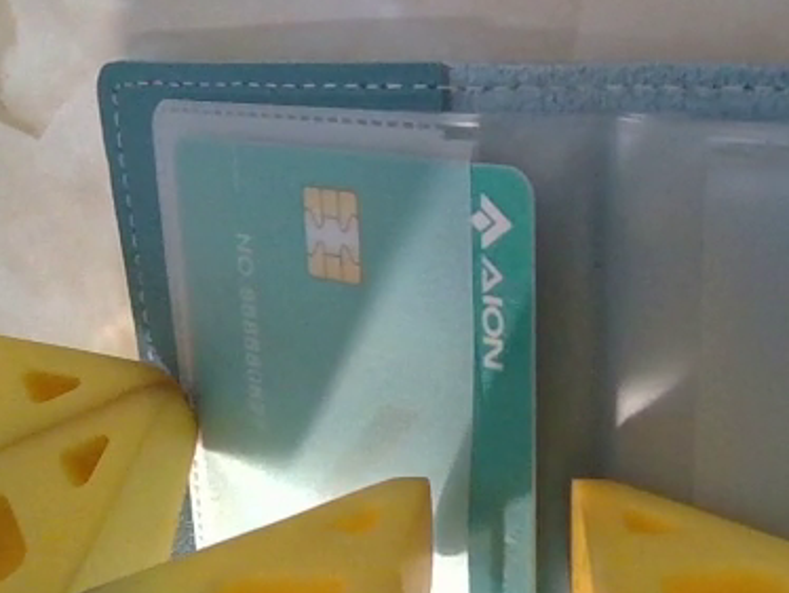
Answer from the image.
How far is the teal credit card located at [355, 283] from me, looking through this camera?
1. 9.7 centimetres 2. 5.1 centimetres
1. 9.7 centimetres

Tell me the sideways distance I'd have to cover to line up with the teal credit card located at [355, 283]. Answer in cm.
1.7 centimetres to the left

